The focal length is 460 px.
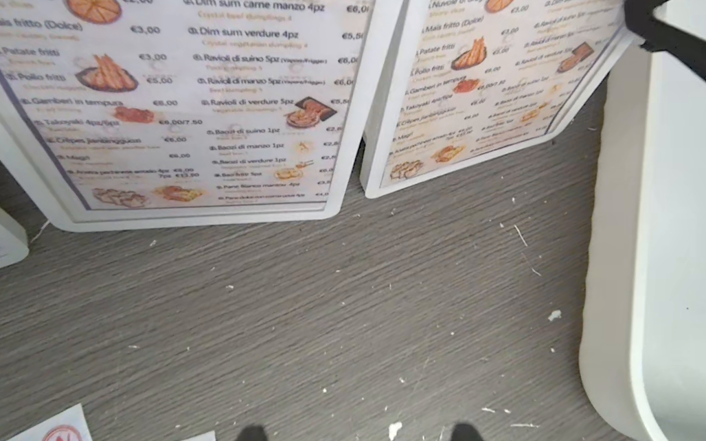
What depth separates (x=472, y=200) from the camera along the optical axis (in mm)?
332

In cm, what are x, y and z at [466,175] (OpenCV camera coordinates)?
(8.3, -3.2, 33.5)

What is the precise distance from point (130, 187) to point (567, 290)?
0.965 feet

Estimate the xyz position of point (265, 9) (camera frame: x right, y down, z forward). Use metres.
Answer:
(-0.032, -0.073, 0.165)

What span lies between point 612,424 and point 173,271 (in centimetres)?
29.2

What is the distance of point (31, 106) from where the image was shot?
17.9 cm

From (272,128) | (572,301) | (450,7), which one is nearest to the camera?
(450,7)

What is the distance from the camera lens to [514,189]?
13.45 inches

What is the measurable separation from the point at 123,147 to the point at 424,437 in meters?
0.234

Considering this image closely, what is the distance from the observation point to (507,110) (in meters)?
0.288

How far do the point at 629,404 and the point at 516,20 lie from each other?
20.3cm

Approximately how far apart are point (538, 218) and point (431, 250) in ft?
0.290

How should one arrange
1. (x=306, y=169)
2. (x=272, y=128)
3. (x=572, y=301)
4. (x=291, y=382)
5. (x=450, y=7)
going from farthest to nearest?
(x=572, y=301) > (x=291, y=382) > (x=306, y=169) > (x=272, y=128) > (x=450, y=7)

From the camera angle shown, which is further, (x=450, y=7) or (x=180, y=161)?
(x=180, y=161)

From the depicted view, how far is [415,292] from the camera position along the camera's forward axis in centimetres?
31.1

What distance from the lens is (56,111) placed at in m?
0.185

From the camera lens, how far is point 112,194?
24.0 centimetres

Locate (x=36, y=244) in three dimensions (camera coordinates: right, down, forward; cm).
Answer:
(-18.4, 1.2, 26.7)

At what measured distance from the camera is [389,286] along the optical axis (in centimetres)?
30.8

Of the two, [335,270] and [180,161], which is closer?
[180,161]

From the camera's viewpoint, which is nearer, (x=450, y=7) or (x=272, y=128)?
(x=450, y=7)

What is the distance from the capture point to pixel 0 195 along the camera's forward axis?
0.878 ft

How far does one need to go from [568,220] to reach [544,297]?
5.9cm
